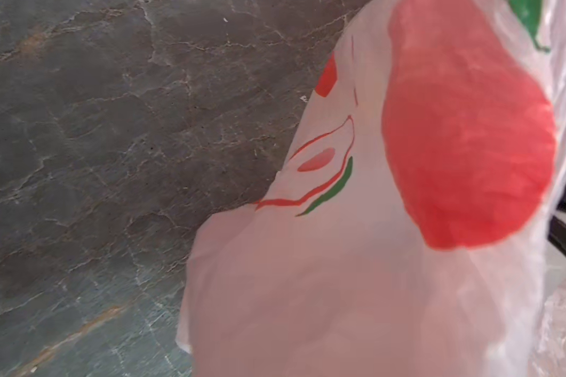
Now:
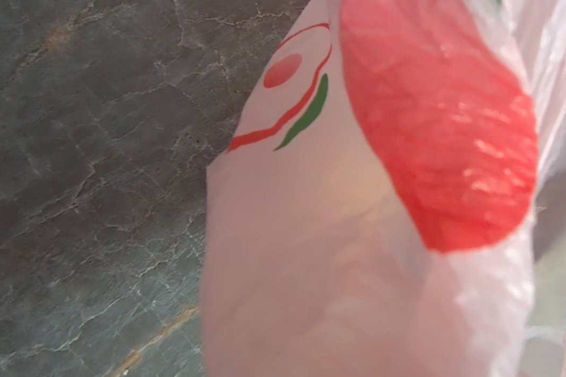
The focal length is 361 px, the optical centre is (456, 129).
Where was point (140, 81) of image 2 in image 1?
[105, 89]
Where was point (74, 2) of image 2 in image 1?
[56, 14]
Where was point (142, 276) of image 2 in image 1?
[71, 271]
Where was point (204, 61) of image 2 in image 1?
[170, 77]
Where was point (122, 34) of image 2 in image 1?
[97, 46]
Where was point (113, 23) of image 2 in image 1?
[89, 35]
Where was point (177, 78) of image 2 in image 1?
[141, 90]
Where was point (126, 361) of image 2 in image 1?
[36, 357]
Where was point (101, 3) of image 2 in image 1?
[82, 18]
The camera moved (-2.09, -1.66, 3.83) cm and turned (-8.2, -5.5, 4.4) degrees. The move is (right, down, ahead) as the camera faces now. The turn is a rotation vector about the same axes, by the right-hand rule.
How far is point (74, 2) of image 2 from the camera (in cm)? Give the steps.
Same point in image 1: (56, 14)
Lens distortion: small, but non-square pixels can throw off triangulation
Depth: about 21.4 cm
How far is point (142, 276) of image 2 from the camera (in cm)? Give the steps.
Same point in image 1: (71, 271)
Lens distortion: small, but non-square pixels can throw off triangulation
Depth: about 20.9 cm
